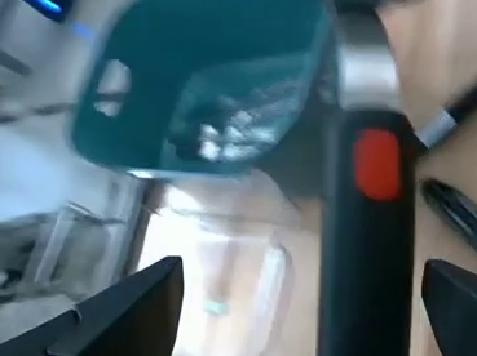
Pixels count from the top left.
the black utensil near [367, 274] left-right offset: right: 0.015 meters
